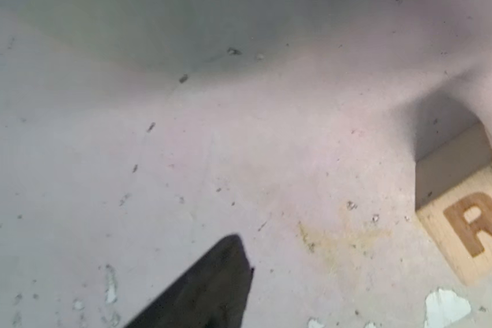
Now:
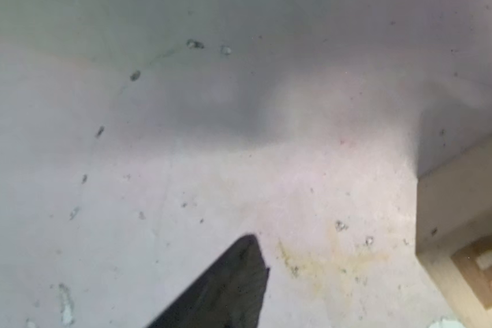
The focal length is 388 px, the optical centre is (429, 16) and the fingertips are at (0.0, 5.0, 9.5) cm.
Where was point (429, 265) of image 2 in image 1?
[426, 221]
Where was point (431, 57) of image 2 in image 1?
[425, 59]
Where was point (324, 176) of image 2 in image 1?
[338, 161]
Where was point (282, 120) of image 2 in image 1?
[303, 114]
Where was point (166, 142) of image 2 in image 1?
[206, 135]
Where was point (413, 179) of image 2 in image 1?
[412, 163]
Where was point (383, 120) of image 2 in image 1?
[386, 113]
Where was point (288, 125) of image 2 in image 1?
[308, 118]
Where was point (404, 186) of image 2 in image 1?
[404, 168]
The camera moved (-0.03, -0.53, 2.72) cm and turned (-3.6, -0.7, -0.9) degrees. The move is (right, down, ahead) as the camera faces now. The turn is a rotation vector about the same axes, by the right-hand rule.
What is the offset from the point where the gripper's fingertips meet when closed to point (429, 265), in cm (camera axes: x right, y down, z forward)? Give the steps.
Same point in image 1: (426, 221)
Lens distortion: small
With the camera's turn undone = (426, 221) rotated by (3.6, 0.7, 0.9) degrees = (428, 191)
Parallax in y = 191 - 265 = -74 px
Pixels from centre = 191 - 16 = 175 px
Depth = (focal length · move down - pixels from centre · move ahead) / parallax = (388 · (-0.53) - 175 · 2.72) / (-74) = (-205.64 - 476) / (-74) = -681.64 / (-74) = 9.2 cm
Right of the camera ≈ 0.0 cm
Down from the camera ≈ 5.5 cm
Offset = (right, down, depth) - fingertips = (0.0, 5.5, 9.2) - (0.0, 5.0, 9.5) = (0.0, 0.5, -0.3) cm
Would the fingertips close on that exact spot? yes
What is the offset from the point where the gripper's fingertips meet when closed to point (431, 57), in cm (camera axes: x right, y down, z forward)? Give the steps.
Same point in image 1: (425, 59)
Lens distortion: small
With the camera's turn undone = (425, 59) rotated by (3.6, 0.7, 0.9) degrees = (429, 34)
Parallax in y = 34 - 57 = -23 px
Pixels from centre = 34 - 16 = 18 px
Depth = (focal length · move down - pixels from centre · move ahead) / parallax = (388 · (-0.53) - 18 · 2.72) / (-23) = (-205.64 - 48.96) / (-23) = -254.6 / (-23) = 11.1 cm
Right of the camera = (x - centre x) · depth / focal length = (431 - 429) · 11.1 / 388 = 0.1 cm
Down from the camera = (y - centre y) · depth / focal length = (57 - 16) · 11.1 / 388 = 1.2 cm
Offset = (right, down, depth) - fingertips = (0.1, 1.2, 11.1) - (0.0, 5.0, 9.5) = (0.1, -3.8, 1.6) cm
Would the fingertips close on that exact spot? no
